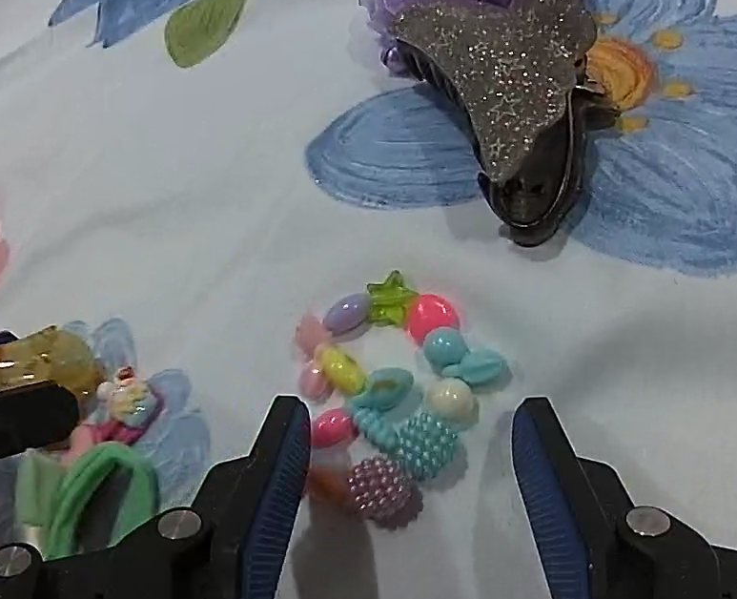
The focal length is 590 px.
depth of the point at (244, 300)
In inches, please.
6.6 in.
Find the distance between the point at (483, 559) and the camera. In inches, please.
4.4 in.
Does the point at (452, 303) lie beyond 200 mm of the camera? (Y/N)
N.
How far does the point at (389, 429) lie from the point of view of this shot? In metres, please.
0.128 m.
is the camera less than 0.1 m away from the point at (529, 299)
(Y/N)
N.
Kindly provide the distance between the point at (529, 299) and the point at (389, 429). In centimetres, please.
4.4 cm.
